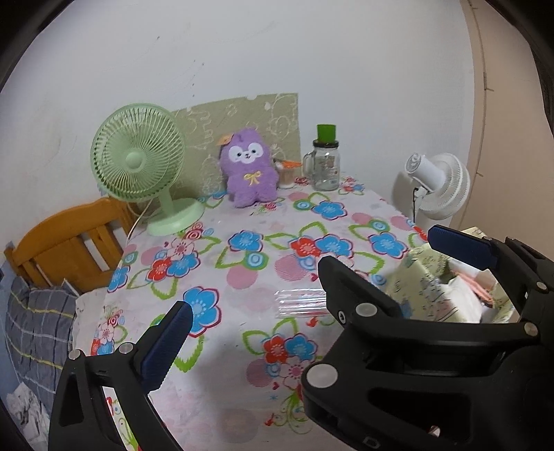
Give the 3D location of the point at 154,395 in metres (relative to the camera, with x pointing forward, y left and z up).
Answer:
(0.188, 0.163, -0.200)

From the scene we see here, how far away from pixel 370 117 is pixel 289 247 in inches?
23.11

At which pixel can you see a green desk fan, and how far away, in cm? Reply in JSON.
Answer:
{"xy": [142, 163], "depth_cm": 32.8}

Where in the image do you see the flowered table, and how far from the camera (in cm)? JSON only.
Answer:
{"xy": [263, 278], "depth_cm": 34.8}

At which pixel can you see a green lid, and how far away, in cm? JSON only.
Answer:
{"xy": [327, 133], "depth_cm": 49.5}

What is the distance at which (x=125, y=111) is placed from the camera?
26.4cm

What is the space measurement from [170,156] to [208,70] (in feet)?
1.00

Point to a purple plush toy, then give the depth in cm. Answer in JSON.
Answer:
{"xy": [249, 169], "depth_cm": 51.2}

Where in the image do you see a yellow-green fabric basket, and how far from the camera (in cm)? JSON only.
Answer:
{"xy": [446, 295], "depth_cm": 16.7}

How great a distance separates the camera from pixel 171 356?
79 millimetres

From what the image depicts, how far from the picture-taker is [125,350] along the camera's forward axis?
6.2cm

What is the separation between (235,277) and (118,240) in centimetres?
56.7

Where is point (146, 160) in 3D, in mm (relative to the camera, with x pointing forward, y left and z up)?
(331, 255, 157)

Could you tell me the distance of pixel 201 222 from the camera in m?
0.51

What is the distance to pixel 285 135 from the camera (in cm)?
59.8

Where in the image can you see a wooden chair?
[66, 239]

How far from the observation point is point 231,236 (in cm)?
44.8

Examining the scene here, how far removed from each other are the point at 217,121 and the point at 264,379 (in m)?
0.61

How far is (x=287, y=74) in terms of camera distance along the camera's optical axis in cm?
47.9

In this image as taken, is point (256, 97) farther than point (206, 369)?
Yes

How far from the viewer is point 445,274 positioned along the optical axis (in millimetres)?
273

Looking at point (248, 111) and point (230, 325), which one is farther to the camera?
point (248, 111)

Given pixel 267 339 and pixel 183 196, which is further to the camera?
pixel 183 196
